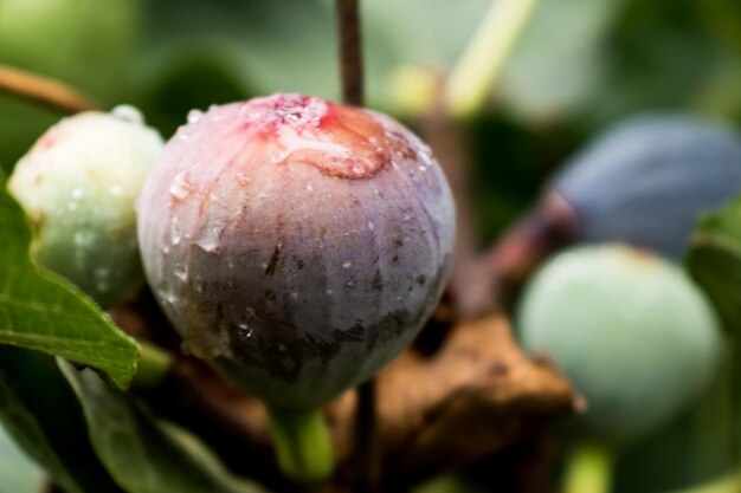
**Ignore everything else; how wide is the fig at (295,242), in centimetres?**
4.3 cm

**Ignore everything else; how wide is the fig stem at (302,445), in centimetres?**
0.9 cm

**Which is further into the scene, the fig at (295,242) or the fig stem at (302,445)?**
the fig stem

